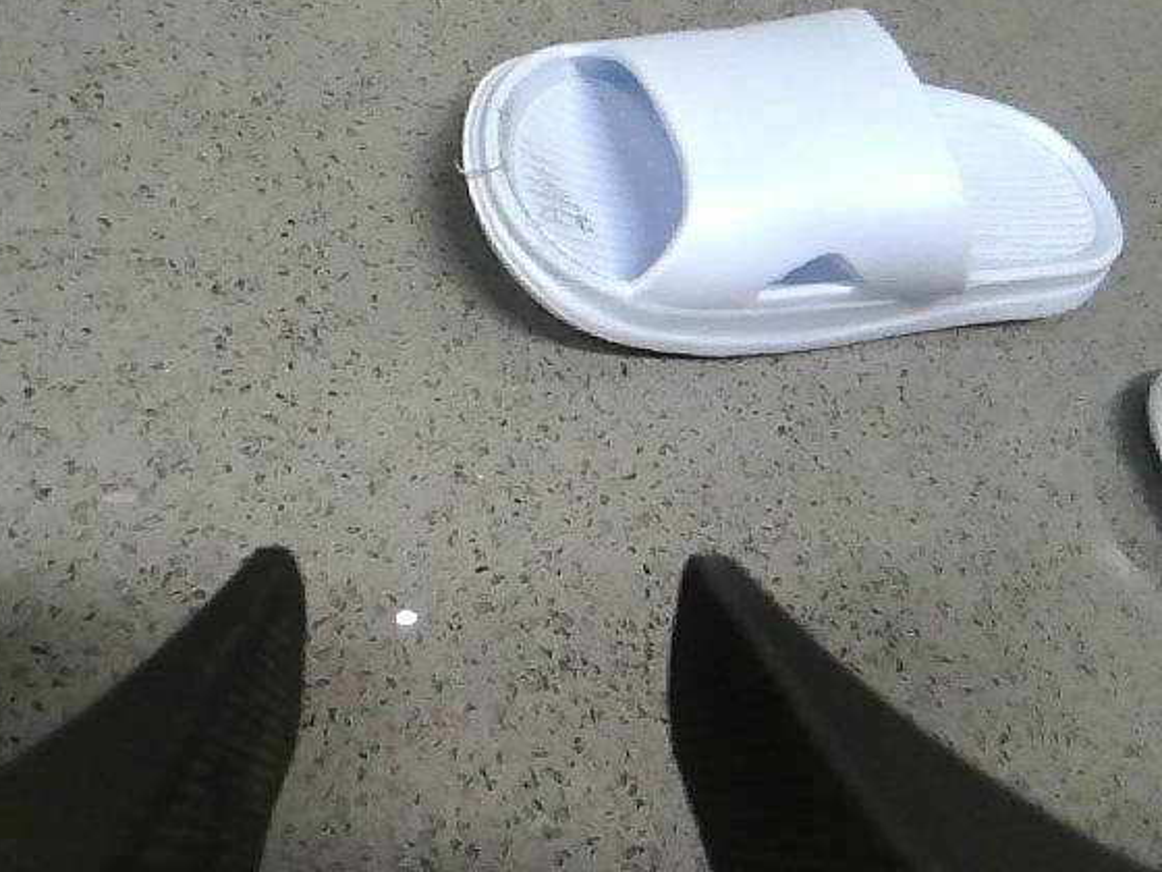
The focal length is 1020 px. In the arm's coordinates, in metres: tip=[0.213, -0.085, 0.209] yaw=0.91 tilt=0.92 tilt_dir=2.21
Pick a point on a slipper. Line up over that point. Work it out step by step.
Slipper: at (758, 187)
Going straight down, the gripper lands at: (298, 743)
Offset right in the picture ≈ 0.086 m
Offset up in the picture ≈ 0.125 m
Picture right, in the arm's axes = (cos(yaw), sin(yaw)) = (cos(0.91), sin(0.91)) = (0.614, 0.790)
Picture up, in the arm's axes = (-sin(yaw), cos(yaw)) = (-0.790, 0.614)
Move = offset right × picture right + offset up × picture up = 0.086 × (0.614, 0.790) + 0.125 × (-0.790, 0.614) = (-0.046, 0.145) m
New position = tip + move = (0.213, -0.085) + (-0.046, 0.145) = (0.167, 0.060) m
Distance to move = √((-0.046)² + 0.145²) = 0.152 m
Lined up before the move (within 0.02 m)? 0.152 ≥ 0.02, so no
